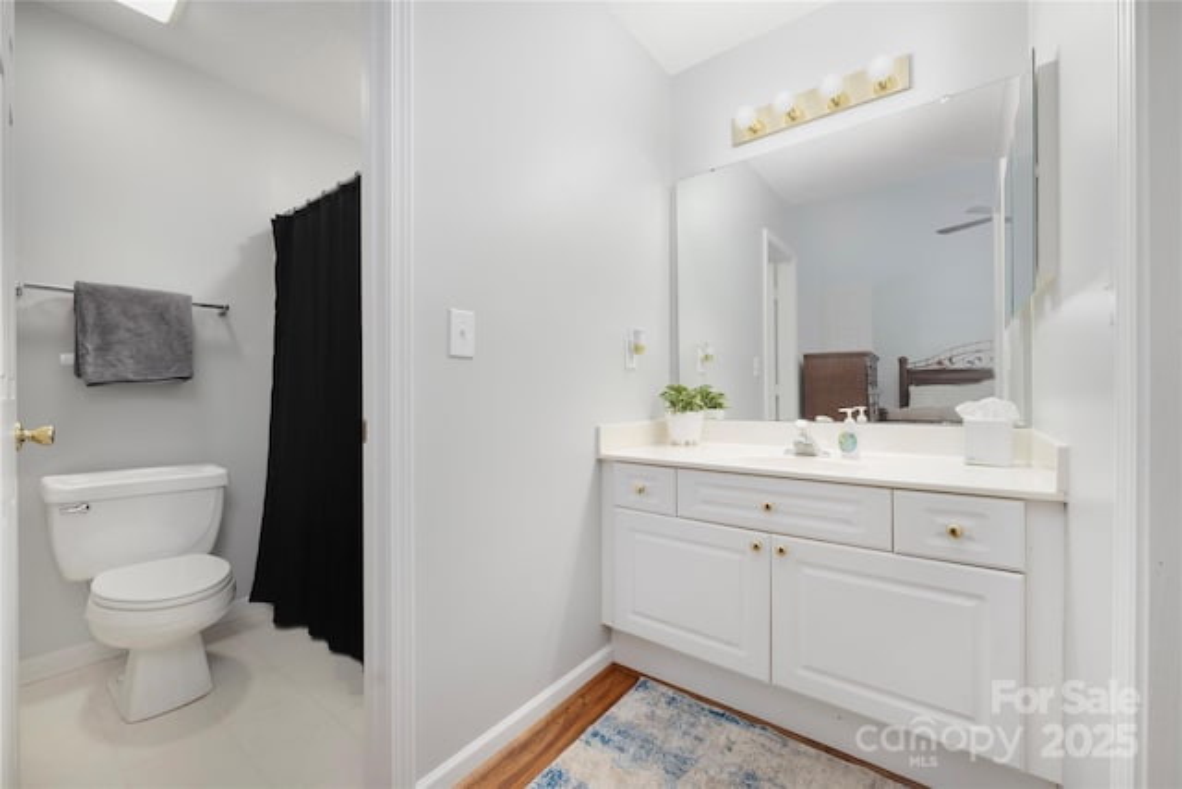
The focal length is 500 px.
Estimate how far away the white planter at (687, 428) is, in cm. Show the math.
Edge pixels: (665, 427), (703, 427)
Actual span ≈ 14.6 cm
Span in the image = 703 - 665 = 38 px
Distance from the camera = focal length × actual span / span in the image = 500 × 14.6 / 38 = 192.1 cm
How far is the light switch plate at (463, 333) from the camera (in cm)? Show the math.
Edge pixels: (462, 309), (461, 359)
Actual span ≈ 12.6 cm
Span in the image = √((462 - 461)² + (359 - 309)²) = 50 px
Distance from the camera = focal length × actual span / span in the image = 500 × 12.6 / 50 = 126.0 cm
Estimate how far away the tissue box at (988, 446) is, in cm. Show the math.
Edge pixels: (963, 442), (1014, 442)
Actual span ≈ 14.2 cm
Span in the image = 1014 - 963 = 51 px
Distance from the camera = focal length × actual span / span in the image = 500 × 14.2 / 51 = 139.2 cm
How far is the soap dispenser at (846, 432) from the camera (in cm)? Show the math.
Edge pixels: (848, 407), (848, 457)
Actual span ≈ 16.6 cm
Span in the image = 457 - 407 = 50 px
Distance from the camera = focal length × actual span / span in the image = 500 × 16.6 / 50 = 166.0 cm
